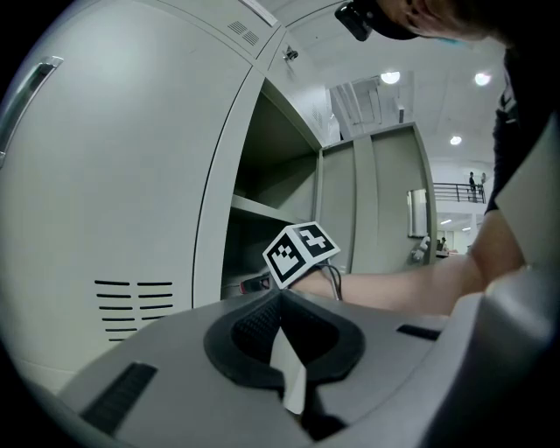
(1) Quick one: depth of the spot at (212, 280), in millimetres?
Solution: 123mm
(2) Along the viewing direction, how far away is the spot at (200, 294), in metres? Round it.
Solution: 0.11m
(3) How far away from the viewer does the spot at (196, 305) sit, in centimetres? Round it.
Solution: 11cm
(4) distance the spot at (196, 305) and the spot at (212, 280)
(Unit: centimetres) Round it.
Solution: 3cm
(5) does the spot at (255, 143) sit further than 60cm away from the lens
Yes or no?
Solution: no
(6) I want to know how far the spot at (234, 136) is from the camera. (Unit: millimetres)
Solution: 133mm
